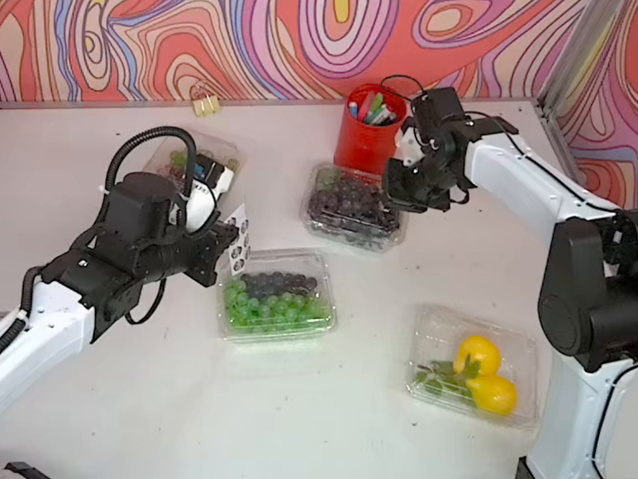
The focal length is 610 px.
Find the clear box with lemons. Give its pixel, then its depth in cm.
(453, 365), 84.9 cm
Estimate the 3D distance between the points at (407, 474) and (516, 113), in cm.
74.0
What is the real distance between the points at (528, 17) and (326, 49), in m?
0.373
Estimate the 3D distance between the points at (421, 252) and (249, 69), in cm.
48.4
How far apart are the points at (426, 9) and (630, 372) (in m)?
0.726
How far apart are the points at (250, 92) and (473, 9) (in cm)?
45.2
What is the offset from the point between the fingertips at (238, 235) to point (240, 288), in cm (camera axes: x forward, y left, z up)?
12.0, -0.4, -9.5
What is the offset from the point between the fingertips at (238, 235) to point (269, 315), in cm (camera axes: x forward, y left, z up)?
7.8, -4.5, -12.7
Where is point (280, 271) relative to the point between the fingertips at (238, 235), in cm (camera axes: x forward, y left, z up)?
15.2, -6.8, -7.6
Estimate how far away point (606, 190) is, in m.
1.093
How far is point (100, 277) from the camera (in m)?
0.589
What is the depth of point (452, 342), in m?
0.914
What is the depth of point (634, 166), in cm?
101.2
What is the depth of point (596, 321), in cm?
53.3
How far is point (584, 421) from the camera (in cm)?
59.3
